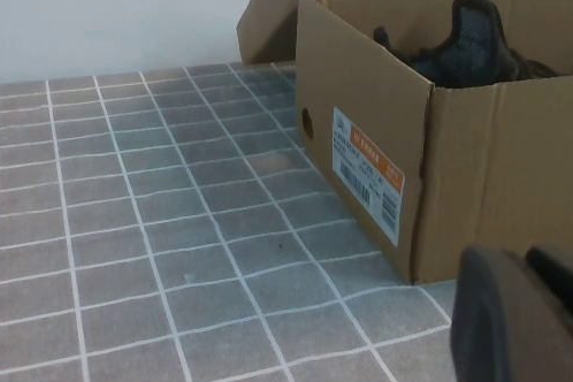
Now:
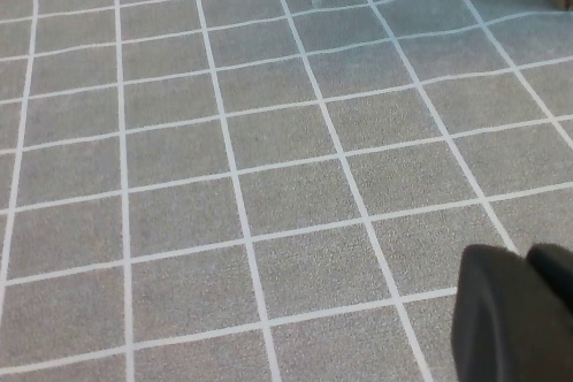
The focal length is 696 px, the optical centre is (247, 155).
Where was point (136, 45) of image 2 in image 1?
[5, 328]
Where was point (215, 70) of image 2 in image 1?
[86, 356]
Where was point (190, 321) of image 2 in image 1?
out of view
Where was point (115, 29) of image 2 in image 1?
out of view
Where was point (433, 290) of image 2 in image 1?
out of view
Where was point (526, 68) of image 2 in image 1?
[381, 346]
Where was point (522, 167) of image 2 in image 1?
out of view
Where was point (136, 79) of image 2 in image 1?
[2, 370]
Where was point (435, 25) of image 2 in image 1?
[298, 301]
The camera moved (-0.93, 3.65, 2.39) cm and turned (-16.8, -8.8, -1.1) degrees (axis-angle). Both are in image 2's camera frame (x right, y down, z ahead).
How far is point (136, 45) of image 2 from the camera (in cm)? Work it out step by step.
Match in image 1: (5, 328)
Lens distortion: small
Corrected for the turn = (5, 328) rotated by (16.8, 8.8, 1.1) degrees = (124, 114)
Shift in y = 114 − 45 = 69 px
Pixels from centre = 114 − 155 = -41 px
Depth = (focal length × move down − pixels from centre × move ahead) / shift = (696 × 3.65 − (-41) × 2.39) / 69 = (2540.4 − (-97.99)) / 69 = 2638.39 / 69 = 38.2 cm
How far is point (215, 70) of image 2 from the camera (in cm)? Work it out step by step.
Match in image 1: (86, 356)
Lens distortion: small
Corrected for the turn = (86, 356) rotated by (16.8, 8.8, 1.1) degrees = (199, 142)
Shift in y = 142 − 70 = 72 px
Pixels from centre = 142 − 155 = -13 px
Depth = (focal length × move down − pixels from centre × move ahead) / shift = (696 × 3.65 − (-13) × 2.39) / 72 = (2540.4 − (-31.07)) / 72 = 2571.47 / 72 = 35.7 cm
